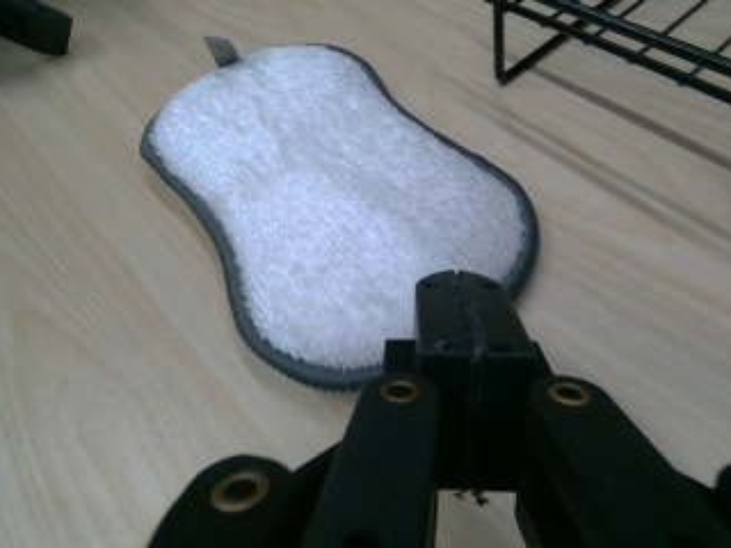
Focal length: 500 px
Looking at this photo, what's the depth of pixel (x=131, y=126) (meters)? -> 0.23 m.
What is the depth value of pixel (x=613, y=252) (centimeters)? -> 15 cm.
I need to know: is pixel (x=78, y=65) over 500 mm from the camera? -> Nope.
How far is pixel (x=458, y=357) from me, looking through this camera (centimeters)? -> 7 cm.
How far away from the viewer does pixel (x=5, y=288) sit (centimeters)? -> 19 cm.
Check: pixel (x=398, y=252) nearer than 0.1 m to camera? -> Nope.
